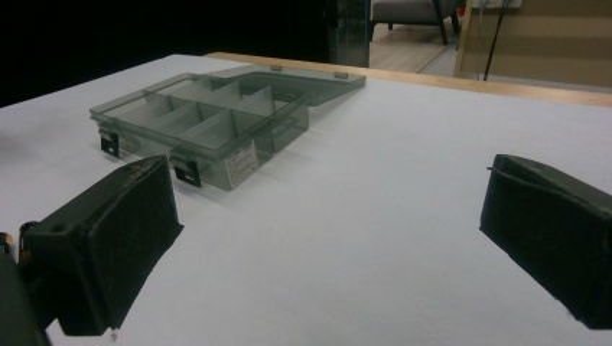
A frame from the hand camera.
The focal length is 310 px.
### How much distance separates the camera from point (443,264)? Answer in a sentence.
The z-distance from the camera to point (443,264) is 18 centimeters.

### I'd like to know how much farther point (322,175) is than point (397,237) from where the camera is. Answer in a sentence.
The additional distance from the camera to point (322,175), beyond point (397,237), is 7 centimeters.

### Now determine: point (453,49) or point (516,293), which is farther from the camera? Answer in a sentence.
Between point (453,49) and point (516,293), the object deeper in the scene is point (453,49).

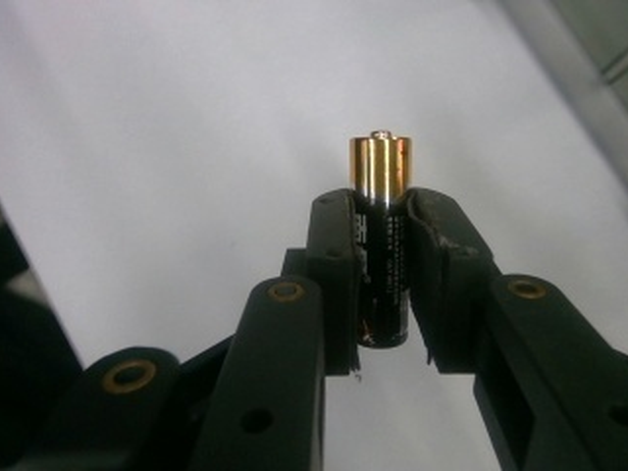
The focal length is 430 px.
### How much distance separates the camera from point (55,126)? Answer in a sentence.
The z-distance from the camera to point (55,126) is 16 centimeters.

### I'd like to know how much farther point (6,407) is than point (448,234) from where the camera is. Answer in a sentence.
The additional distance from the camera to point (6,407), beyond point (448,234), is 12 centimeters.

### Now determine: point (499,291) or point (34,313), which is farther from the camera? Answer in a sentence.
Between point (499,291) and point (34,313), the object deeper in the scene is point (34,313).

